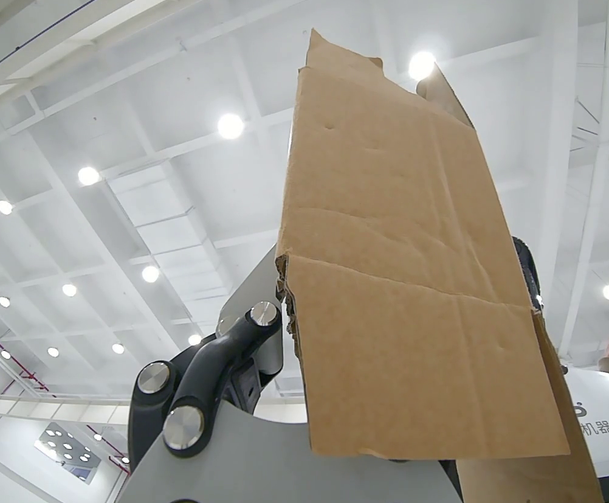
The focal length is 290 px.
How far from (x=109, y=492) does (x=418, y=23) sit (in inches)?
361.74

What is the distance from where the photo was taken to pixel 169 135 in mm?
3232

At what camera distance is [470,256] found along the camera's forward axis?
8.4 cm

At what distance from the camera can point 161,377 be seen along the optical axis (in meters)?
0.076

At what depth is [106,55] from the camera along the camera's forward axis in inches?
109.71

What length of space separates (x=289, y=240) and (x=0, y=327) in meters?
7.794

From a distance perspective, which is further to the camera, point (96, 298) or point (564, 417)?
point (96, 298)

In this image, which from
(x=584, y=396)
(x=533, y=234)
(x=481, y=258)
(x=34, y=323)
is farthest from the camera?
(x=34, y=323)

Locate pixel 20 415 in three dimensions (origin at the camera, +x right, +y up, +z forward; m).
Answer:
(-5.512, -3.194, 5.446)

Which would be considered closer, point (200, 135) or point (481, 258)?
point (481, 258)

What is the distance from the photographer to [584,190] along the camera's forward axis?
2689mm

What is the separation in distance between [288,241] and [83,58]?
4003 millimetres

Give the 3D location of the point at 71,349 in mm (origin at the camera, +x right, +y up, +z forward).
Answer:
(-4268, -1792, 5261)

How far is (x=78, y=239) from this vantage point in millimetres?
3979

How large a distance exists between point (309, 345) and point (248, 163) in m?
3.496

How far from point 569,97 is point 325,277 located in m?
3.371

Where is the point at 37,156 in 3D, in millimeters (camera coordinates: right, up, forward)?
(-3304, 1153, 3372)

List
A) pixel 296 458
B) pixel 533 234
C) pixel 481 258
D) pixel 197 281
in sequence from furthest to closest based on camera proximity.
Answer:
1. pixel 197 281
2. pixel 533 234
3. pixel 481 258
4. pixel 296 458

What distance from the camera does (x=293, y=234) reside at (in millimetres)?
70

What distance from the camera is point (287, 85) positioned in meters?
2.690

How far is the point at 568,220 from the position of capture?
289.8 cm

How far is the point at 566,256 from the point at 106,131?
5.489 meters

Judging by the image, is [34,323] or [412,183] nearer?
[412,183]
